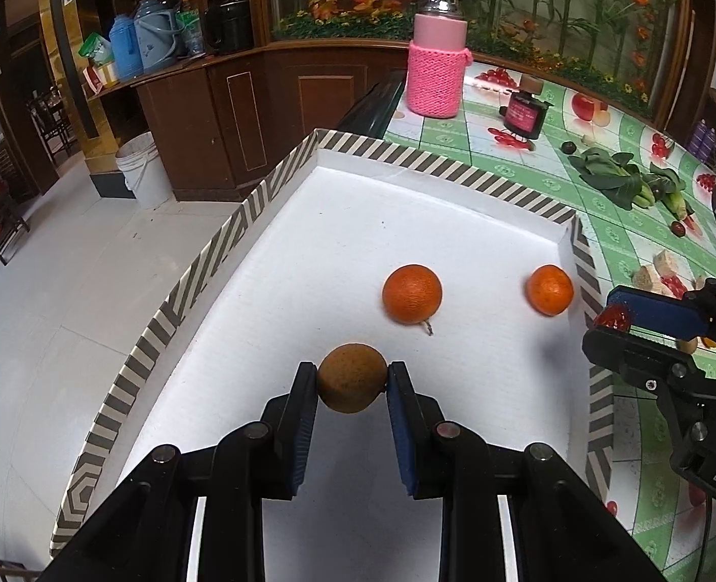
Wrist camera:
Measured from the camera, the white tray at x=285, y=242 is 197 mm away.
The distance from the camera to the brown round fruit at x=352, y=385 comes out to 108 mm.
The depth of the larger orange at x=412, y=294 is 150 mm.
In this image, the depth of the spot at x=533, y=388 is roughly 150 mm.
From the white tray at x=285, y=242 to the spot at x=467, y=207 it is 142 mm.
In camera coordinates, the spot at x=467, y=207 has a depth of 231 mm.
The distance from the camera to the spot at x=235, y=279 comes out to 176 mm.
